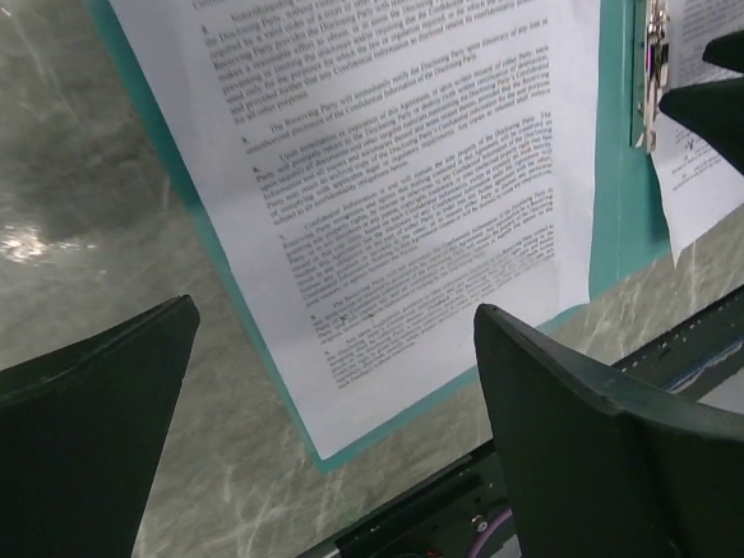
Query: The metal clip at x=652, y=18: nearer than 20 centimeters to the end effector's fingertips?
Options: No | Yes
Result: No
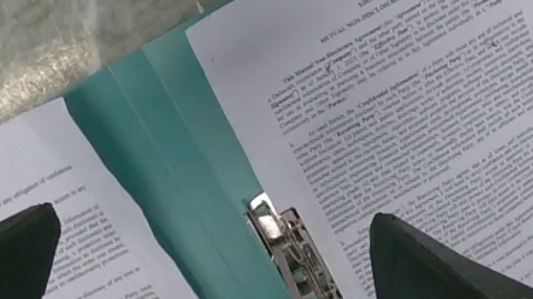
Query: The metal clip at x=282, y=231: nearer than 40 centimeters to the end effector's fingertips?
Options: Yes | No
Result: Yes
